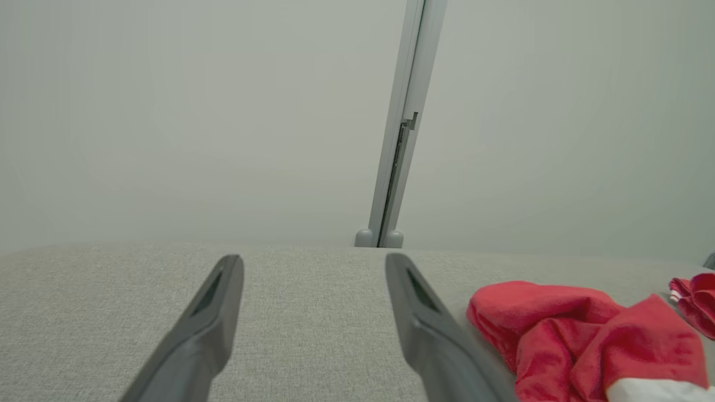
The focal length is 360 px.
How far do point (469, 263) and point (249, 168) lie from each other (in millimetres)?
473

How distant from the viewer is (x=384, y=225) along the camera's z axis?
0.840m

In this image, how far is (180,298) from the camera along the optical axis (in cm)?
31.5

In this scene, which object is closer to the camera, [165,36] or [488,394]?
[488,394]

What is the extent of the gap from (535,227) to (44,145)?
1080 millimetres

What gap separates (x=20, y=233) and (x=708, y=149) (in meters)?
1.579

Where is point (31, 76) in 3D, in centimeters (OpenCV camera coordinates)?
(-58.2, -22.8, 59.8)

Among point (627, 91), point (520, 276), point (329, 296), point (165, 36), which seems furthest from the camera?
point (627, 91)

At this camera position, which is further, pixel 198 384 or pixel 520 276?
pixel 520 276

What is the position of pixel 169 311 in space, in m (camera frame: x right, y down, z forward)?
(-0.167, 0.098, 0.296)

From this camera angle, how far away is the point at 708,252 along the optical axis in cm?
101.8

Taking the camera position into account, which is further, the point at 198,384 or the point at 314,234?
the point at 314,234

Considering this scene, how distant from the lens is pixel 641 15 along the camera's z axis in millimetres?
752

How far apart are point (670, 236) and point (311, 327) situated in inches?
43.02

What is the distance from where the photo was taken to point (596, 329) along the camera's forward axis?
23.3cm

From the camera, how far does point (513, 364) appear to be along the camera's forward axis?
27.2 centimetres

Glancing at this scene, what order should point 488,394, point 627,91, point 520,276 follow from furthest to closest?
point 627,91 → point 520,276 → point 488,394

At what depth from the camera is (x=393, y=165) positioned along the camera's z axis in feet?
2.589

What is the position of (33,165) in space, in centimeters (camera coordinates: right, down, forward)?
(-64.1, -7.5, 65.1)

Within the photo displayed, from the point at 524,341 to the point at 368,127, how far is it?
1.834 ft

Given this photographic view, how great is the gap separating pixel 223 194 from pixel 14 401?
0.569m

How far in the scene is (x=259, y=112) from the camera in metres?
0.693

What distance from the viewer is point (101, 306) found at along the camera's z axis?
0.959 ft
